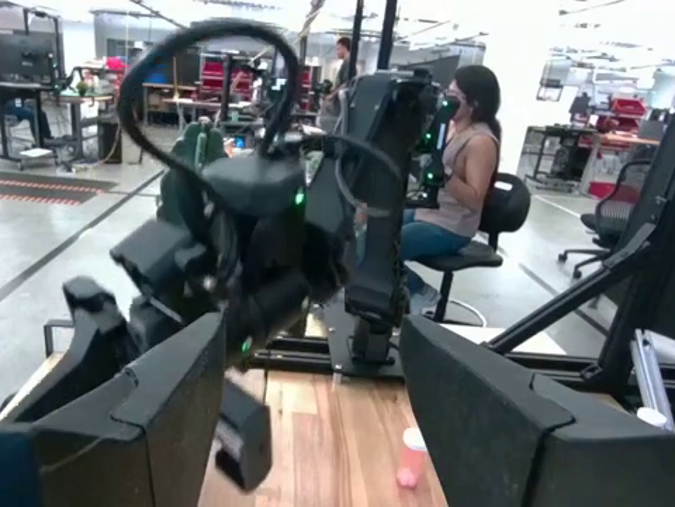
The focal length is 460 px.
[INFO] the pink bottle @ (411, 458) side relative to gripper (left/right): right
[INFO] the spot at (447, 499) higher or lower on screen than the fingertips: lower
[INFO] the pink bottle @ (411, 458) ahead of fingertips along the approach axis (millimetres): 286
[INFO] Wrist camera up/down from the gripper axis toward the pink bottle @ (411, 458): down
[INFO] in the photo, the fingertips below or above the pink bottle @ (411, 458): above
